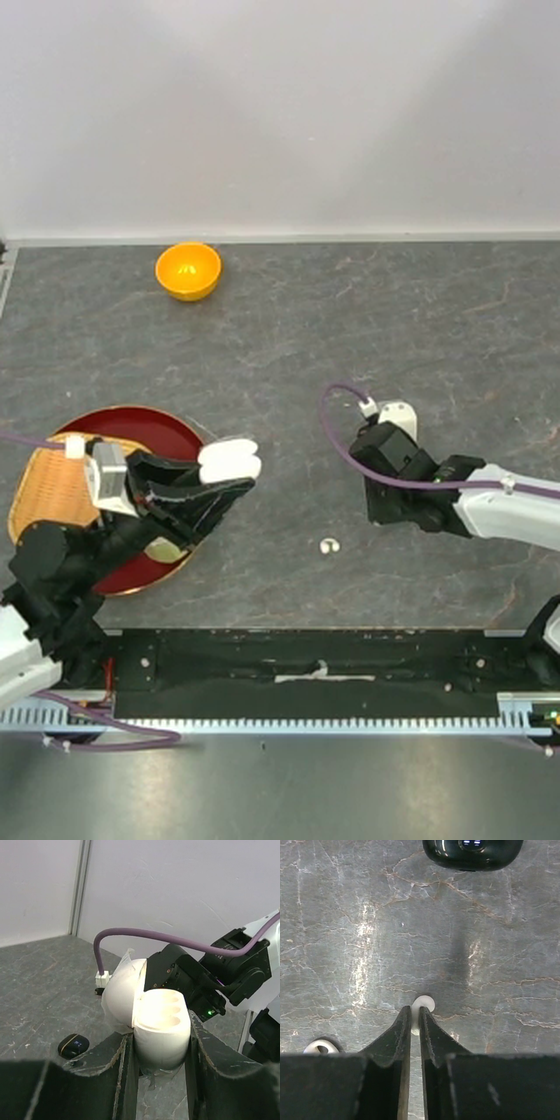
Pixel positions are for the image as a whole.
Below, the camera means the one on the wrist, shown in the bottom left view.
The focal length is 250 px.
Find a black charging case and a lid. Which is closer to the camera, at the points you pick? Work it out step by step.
Black charging case: pixel (74, 1045), depth ≈ 44.0 cm
Lid: pixel (119, 998), depth ≈ 11.3 cm
Comparison: 11.3 < 44.0
Answer: lid
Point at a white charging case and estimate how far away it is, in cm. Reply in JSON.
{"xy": [164, 1023], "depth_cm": 10.3}
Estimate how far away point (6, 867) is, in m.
0.657
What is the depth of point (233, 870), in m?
0.714
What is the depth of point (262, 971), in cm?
31.1
